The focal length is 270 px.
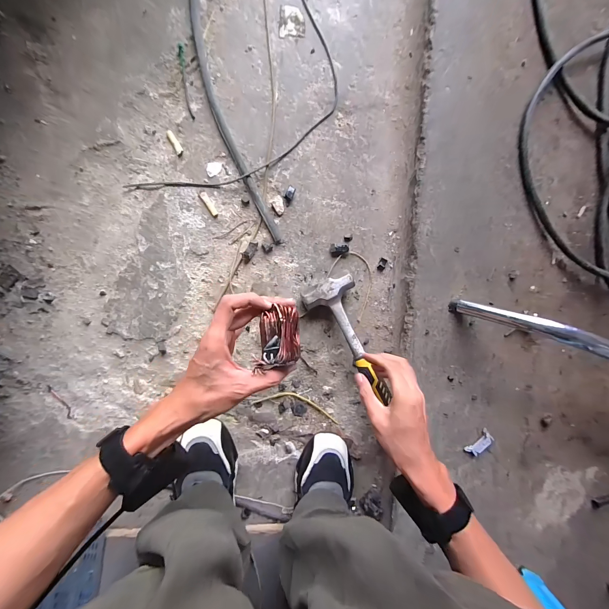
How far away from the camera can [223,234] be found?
1.514ft

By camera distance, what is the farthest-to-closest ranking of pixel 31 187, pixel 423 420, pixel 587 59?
1. pixel 587 59
2. pixel 31 187
3. pixel 423 420

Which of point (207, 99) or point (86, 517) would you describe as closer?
point (86, 517)

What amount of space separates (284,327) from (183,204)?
0.310 metres

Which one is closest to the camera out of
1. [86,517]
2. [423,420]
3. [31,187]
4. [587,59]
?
[86,517]

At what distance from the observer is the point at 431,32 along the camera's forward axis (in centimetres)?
43.3

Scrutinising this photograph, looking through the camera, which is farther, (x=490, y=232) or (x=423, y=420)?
(x=490, y=232)

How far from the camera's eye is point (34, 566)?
21.4cm

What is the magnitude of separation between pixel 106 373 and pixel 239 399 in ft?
1.056

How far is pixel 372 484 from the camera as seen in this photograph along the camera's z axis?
526 mm

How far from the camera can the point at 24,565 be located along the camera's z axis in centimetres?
21.0

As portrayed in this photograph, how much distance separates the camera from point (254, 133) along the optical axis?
0.451 meters

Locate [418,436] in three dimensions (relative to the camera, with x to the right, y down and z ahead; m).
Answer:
(0.142, 0.165, 0.337)

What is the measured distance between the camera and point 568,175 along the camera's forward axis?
0.483 metres

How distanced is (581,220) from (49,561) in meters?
0.845

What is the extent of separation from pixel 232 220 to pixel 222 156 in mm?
105

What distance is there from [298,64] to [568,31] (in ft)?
1.537

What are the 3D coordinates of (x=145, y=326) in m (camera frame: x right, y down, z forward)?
(-0.267, 0.037, 0.451)

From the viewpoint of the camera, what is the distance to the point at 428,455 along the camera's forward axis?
1.105 ft

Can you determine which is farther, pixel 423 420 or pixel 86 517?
pixel 423 420

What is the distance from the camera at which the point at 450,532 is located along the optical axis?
301 mm

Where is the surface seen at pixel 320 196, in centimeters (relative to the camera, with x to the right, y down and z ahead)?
(2.8, -19.0, 47.2)

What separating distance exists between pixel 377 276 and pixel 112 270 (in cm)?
45.4
